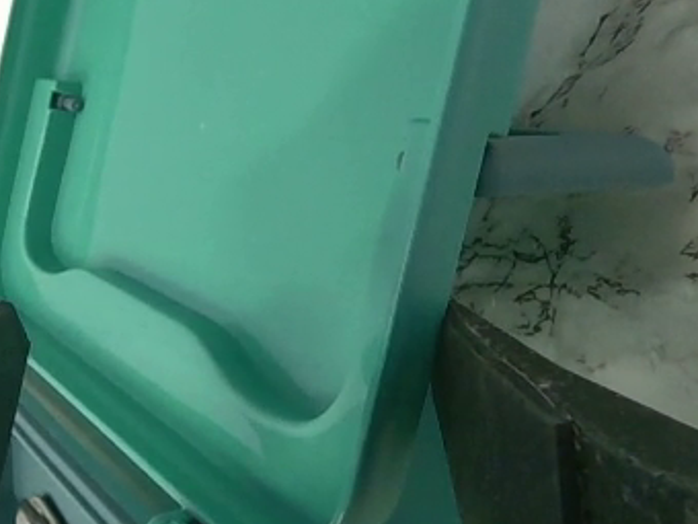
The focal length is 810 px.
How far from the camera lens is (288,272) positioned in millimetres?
187

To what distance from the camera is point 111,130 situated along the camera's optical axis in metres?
0.257

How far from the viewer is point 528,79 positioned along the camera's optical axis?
233 millimetres

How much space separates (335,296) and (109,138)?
122mm

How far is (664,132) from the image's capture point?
8.12 inches

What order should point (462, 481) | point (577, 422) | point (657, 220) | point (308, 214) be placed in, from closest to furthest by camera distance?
1. point (577, 422)
2. point (462, 481)
3. point (308, 214)
4. point (657, 220)

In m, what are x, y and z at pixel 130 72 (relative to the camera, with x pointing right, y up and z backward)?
(-0.071, 0.061, -0.251)

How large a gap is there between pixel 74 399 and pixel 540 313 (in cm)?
13.4

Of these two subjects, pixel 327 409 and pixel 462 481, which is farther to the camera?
pixel 327 409

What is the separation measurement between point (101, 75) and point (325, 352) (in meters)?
0.146

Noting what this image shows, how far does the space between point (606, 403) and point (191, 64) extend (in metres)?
0.163

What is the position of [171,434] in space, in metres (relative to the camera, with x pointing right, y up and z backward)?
(-0.043, -0.042, -0.195)

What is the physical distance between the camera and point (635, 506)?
0.073 meters

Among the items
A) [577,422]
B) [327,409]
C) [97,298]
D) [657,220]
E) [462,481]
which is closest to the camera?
[577,422]

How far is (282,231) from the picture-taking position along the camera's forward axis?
0.622 ft

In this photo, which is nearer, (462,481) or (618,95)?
(462,481)

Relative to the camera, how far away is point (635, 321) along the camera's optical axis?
8.63 inches

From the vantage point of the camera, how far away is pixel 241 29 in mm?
207

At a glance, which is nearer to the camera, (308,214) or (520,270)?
(308,214)

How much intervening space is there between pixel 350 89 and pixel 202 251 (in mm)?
64

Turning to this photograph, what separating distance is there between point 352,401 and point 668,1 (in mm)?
127

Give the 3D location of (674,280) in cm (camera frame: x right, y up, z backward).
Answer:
(8.0, -0.4, -21.0)

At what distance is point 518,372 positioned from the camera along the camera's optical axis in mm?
108
